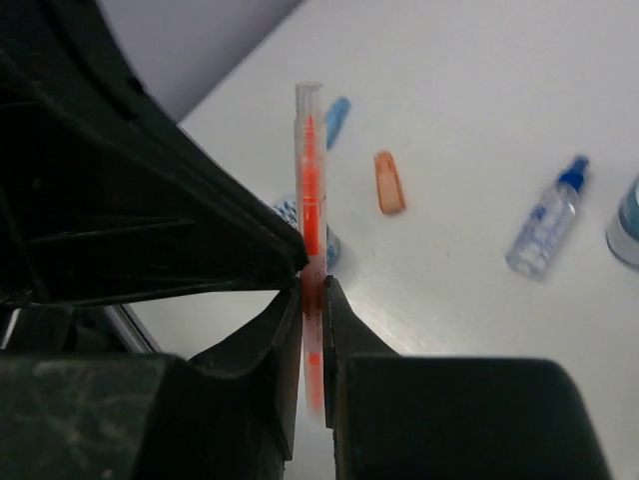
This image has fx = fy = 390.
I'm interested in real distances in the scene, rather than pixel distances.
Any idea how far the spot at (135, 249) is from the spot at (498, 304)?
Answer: about 0.321 m
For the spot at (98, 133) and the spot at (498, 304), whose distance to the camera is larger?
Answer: the spot at (498, 304)
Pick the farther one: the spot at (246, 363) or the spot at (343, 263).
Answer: the spot at (343, 263)
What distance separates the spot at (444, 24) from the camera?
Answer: about 0.556 m
